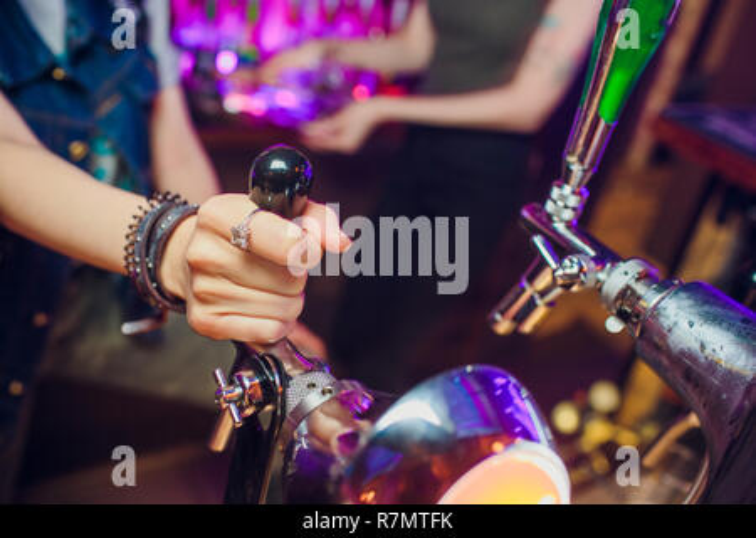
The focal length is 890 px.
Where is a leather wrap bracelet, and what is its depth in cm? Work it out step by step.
Position in the image: (153, 247)
Endpoints: (148, 301), (162, 194)
Size in pixels = sqrt((162 - 148)^2 + (301 - 194)^2) = 108 px
Physical size: about 6.0 cm
Depth = focal length * physical size / size in pixels = 890 * 6.0 / 108 = 49.4 cm
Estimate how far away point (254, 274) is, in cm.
44.2
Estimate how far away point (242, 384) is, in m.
0.427
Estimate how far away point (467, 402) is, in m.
0.377
